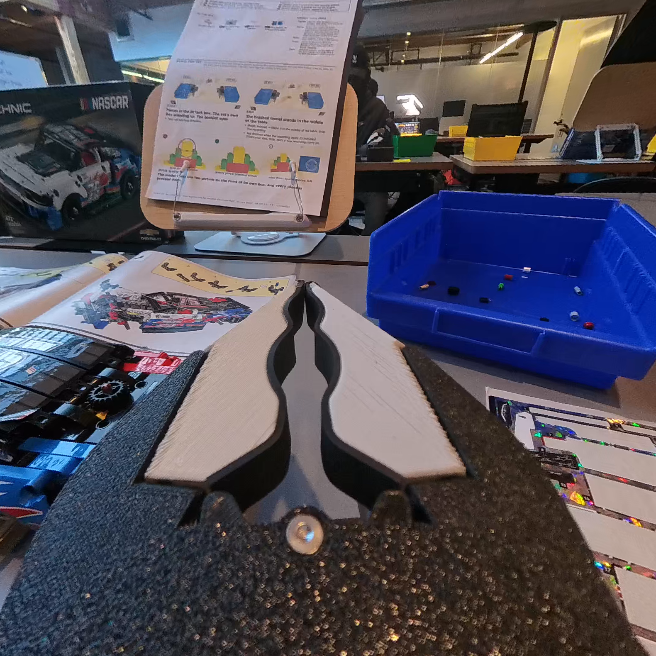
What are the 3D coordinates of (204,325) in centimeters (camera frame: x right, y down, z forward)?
(-13.7, -0.4, 35.8)

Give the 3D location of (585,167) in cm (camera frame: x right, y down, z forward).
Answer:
(102.9, -65.3, 139.8)

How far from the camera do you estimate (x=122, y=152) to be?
1.820 ft

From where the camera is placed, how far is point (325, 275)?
0.49 metres

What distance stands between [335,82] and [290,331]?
1.777 feet

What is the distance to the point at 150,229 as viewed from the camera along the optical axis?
2.027 ft

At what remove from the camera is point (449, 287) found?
42.7cm

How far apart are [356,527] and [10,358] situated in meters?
0.23

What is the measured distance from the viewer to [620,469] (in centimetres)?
21.3

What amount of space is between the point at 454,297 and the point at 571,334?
173 millimetres

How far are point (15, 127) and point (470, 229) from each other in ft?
2.65

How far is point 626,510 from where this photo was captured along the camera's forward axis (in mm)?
190

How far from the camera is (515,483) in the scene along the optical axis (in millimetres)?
66

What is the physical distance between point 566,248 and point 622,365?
277mm

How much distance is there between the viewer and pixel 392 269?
0.35 meters

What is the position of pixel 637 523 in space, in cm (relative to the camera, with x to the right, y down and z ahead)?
(15.7, 9.9, 18.4)

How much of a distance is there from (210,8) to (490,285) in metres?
0.66

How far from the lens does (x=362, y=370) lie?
0.09 m
